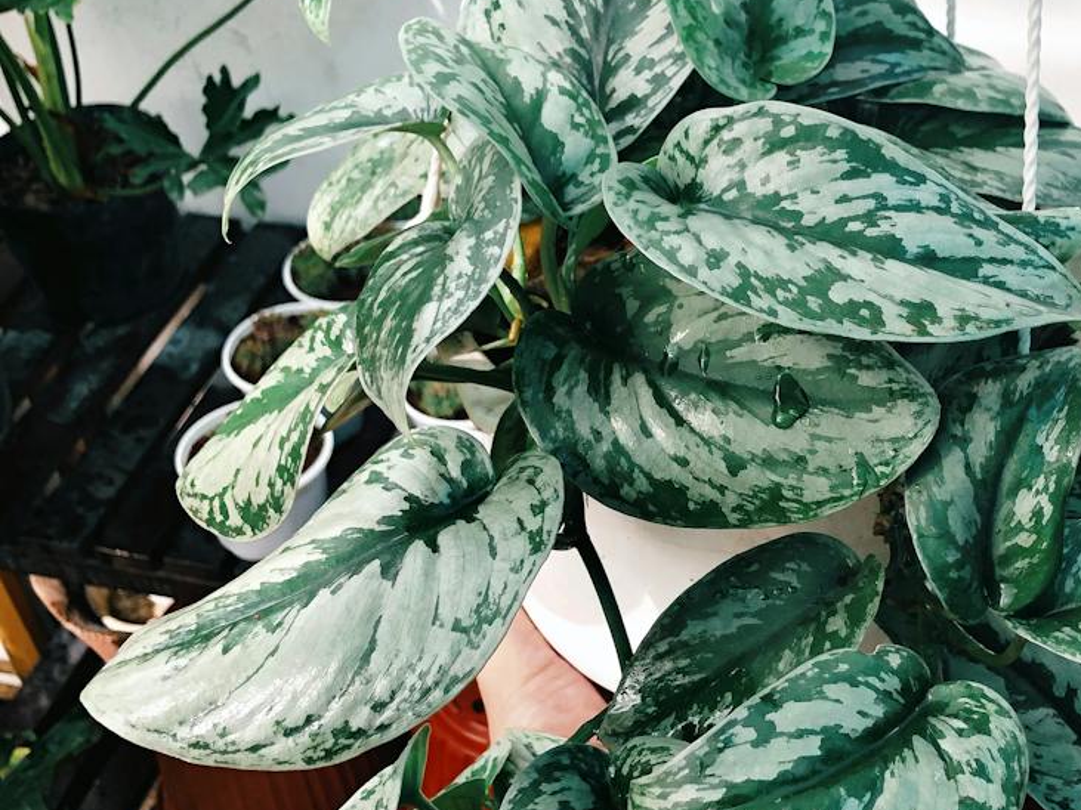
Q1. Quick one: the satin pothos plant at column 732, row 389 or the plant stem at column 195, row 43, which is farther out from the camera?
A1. the plant stem

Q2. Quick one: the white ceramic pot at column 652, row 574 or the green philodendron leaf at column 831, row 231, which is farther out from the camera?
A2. the white ceramic pot

